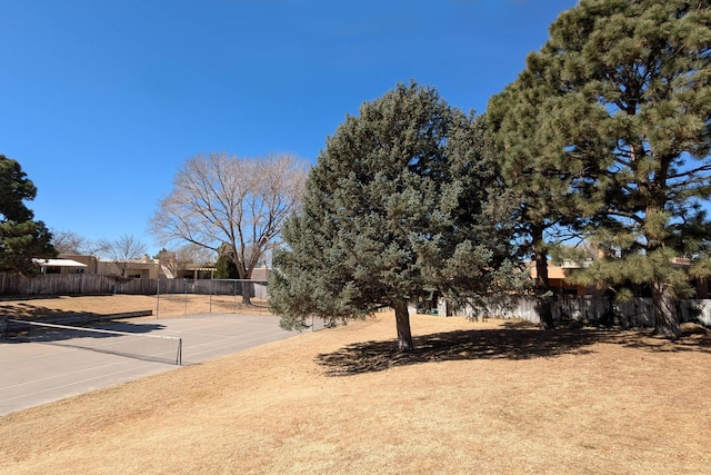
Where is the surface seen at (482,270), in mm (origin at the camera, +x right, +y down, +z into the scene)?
(3406, 892, 10648)

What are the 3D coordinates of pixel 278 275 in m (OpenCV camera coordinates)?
(-2.26, 1.11, 11.65)

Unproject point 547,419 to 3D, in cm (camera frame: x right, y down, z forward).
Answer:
(254, 242, 527)

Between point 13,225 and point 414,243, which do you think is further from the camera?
point 13,225

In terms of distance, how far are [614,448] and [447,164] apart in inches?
330

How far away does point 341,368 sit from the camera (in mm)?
11391

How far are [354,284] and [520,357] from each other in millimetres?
4683

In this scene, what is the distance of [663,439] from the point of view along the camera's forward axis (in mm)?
4527

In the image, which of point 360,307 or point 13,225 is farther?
point 13,225

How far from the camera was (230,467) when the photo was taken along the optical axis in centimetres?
435

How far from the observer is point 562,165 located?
10148 millimetres

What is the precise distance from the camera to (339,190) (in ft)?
36.3

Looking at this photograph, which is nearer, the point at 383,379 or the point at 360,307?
the point at 383,379

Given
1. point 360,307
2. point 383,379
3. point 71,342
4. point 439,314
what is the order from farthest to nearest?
point 439,314
point 71,342
point 360,307
point 383,379

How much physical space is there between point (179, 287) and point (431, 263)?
39.7 m

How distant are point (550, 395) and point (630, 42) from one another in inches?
336

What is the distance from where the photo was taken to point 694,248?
362 inches

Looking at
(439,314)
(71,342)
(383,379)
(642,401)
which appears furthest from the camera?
(439,314)

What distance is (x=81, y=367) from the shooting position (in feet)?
40.3

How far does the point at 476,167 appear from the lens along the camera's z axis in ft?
37.7

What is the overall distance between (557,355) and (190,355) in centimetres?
1213

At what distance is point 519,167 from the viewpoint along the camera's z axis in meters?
10.9

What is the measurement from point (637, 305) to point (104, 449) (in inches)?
724
